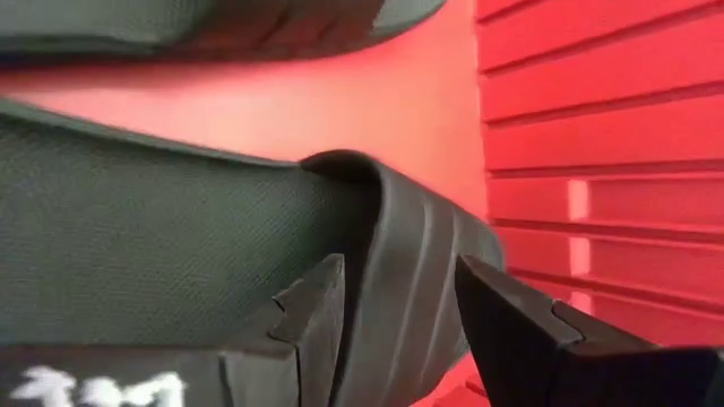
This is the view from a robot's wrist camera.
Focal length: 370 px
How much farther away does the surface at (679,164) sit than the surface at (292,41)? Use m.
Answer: 0.031 m
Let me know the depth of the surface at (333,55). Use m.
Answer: 0.170 m
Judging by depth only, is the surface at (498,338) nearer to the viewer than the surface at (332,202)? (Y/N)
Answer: Y
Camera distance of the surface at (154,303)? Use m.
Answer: 0.123 m
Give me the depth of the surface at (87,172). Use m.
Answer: 0.111 m
